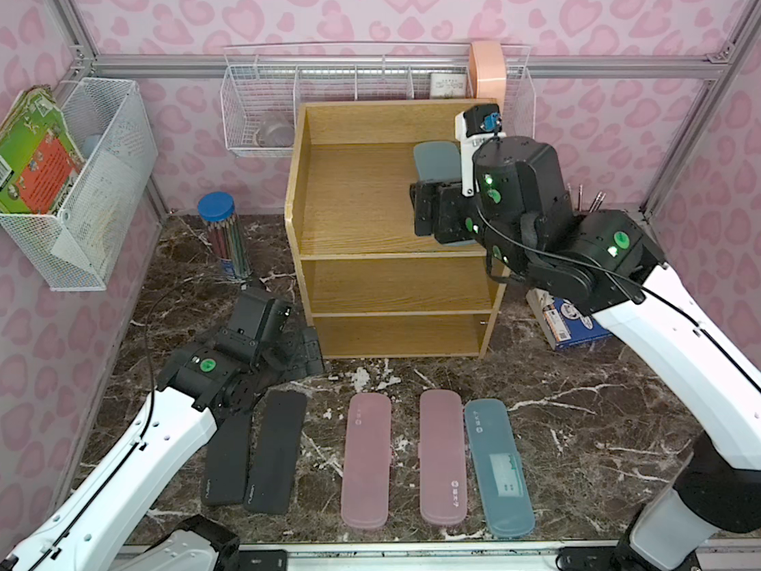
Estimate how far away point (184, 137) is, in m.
1.118
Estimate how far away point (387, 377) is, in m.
0.961
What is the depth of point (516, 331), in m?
1.022
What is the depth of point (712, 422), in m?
0.431
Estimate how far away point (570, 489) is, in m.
0.827
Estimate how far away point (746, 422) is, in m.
0.408
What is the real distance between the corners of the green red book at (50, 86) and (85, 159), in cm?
13.0
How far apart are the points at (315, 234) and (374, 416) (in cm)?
35.6
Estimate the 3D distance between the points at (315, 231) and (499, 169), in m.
0.386
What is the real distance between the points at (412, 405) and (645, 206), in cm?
78.1
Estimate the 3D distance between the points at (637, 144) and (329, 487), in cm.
96.1
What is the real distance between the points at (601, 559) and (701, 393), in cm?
48.0
